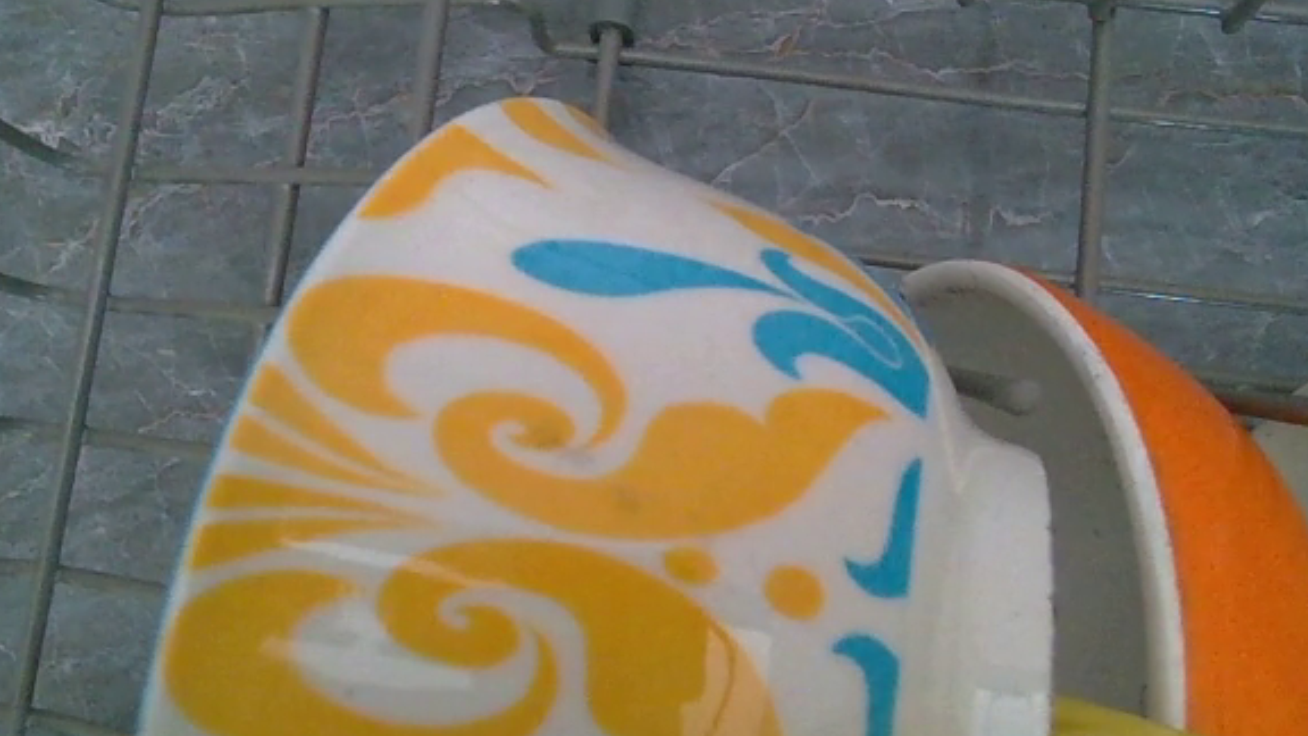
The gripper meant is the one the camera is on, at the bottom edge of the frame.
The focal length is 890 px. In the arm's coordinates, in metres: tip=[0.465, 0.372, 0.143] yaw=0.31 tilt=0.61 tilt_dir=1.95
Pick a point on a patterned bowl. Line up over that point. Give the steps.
Patterned bowl: pixel (584, 603)
Spot straight below the gripper: (641, 724)
Gap right in the image: about -0.001 m
Gap up in the image: about 0.015 m
Image right, in the arm's axes = (cos(yaw), sin(yaw)) = (cos(0.31), sin(0.31)) = (0.952, 0.305)
Image up, in the arm's axes = (-sin(yaw), cos(yaw)) = (-0.305, 0.952)
Move = gap right * image right + gap up * image up = -0.001 * (0.952, 0.305) + 0.015 * (-0.305, 0.952) = (-0.006, 0.014) m
Target = tip + move = (0.465, 0.372) + (-0.006, 0.014) = (0.459, 0.386) m
Distance to move = sqrt((-0.006)^2 + 0.014^2) = 0.015 m
Lined up already (within 0.02 m)? 0.015 < 0.02, so yes
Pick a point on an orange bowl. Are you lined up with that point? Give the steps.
Orange bowl: pixel (1243, 580)
Spot straight below the gripper: (641, 724)
Gap right in the image: about 0.064 m
Gap up in the image: about 0.015 m
Image right, in the arm's axes = (cos(yaw), sin(yaw)) = (cos(0.31), sin(0.31)) = (0.952, 0.305)
Image up, in the arm's axes = (-sin(yaw), cos(yaw)) = (-0.305, 0.952)
Move = gap right * image right + gap up * image up = 0.064 * (0.952, 0.305) + 0.015 * (-0.305, 0.952) = (0.056, 0.034) m
Target = tip + move = (0.465, 0.372) + (0.056, 0.034) = (0.521, 0.406) m
Distance to move = sqrt(0.056^2 + 0.034^2) = 0.066 m
Lined up (within 0.02 m)? 0.066 >= 0.02, so no
